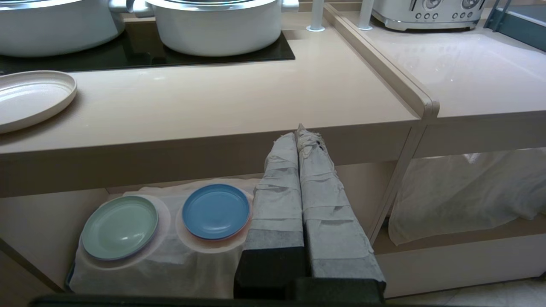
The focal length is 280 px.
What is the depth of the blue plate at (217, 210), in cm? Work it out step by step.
True size: about 19.1 cm
Opposite edges: (185, 225), (246, 198)
Size in the image = sqrt((246 - 185)^2 + (225 - 198)^2) = 67 px
Depth = focal length * true size / size in the image = 280 * 19.1 / 67 = 79.8 cm
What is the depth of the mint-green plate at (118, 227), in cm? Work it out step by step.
True size: about 19.4 cm
Opposite edges: (84, 227), (156, 227)
Size in the image = 156 - 84 = 72 px
Depth = focal length * true size / size in the image = 280 * 19.4 / 72 = 75.4 cm
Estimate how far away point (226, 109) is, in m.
0.485
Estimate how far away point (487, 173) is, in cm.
78.3
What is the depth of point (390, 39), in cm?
77.0
